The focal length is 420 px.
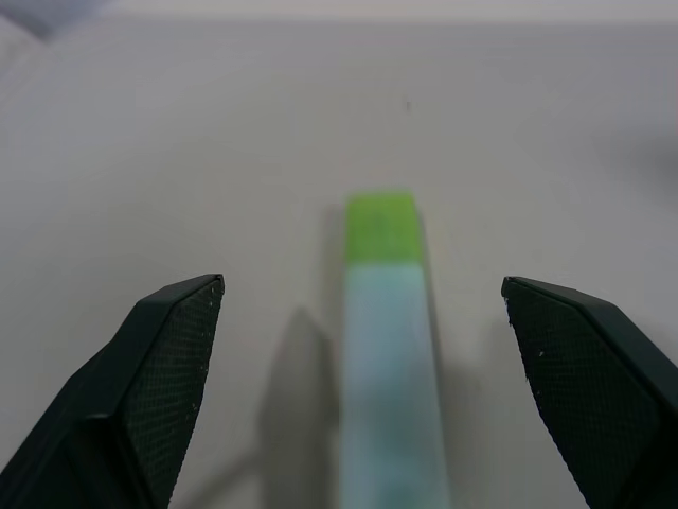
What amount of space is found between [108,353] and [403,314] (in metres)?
0.087

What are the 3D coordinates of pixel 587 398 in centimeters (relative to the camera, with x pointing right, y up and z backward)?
(4.3, -2.5, -7.2)

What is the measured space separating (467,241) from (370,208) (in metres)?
0.038

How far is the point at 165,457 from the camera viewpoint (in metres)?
0.069

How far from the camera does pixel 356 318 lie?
0.133 meters

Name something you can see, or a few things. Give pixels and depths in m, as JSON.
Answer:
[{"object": "green-capped marker", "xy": [386, 361], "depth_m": 0.122}]

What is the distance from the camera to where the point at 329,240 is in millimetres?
157

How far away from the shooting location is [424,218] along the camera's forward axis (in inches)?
6.21

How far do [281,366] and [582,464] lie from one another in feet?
0.266

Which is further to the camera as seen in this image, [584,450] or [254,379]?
[254,379]

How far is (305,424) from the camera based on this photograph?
11.4 cm

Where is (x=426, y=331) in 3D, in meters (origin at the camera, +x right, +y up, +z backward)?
(0.027, -0.023, -0.126)

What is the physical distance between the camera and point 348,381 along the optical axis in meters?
0.120

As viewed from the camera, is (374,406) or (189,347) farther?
(374,406)

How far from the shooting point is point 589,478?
0.070 metres

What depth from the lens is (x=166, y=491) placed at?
68 millimetres
